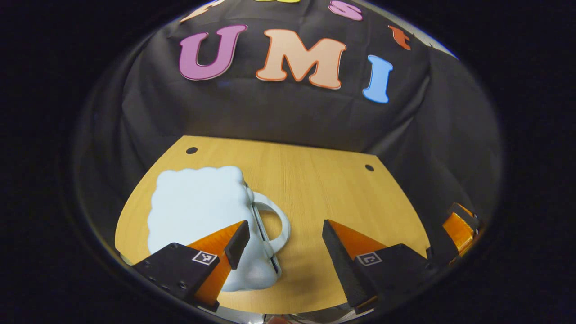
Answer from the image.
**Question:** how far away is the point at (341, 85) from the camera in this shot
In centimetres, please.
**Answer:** 46.1

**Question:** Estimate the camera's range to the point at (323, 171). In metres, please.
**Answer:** 0.564

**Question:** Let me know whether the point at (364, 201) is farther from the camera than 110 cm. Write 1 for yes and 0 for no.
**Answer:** 0

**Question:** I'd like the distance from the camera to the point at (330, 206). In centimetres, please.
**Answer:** 42.1

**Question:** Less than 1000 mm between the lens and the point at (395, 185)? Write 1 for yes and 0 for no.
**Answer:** 1

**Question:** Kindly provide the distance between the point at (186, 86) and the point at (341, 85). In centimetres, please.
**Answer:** 63.4

